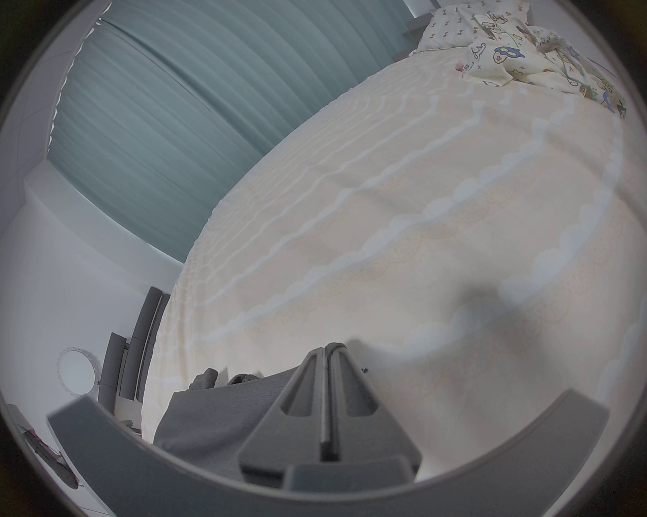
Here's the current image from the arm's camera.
point (313, 287) camera distance (inches)	5.7
point (421, 311) depth (from camera) (inches)	3.4
line length point (219, 202) to point (313, 287) (inches)	48.8
nearest pick (point (253, 155), point (374, 201))	point (374, 201)
depth at point (219, 202) (inches)	42.3
point (363, 352) z-depth (inches)	3.7
point (394, 219) camera range (inches)	5.1
measured distance point (421, 311) to point (394, 219) (inches)	2.9
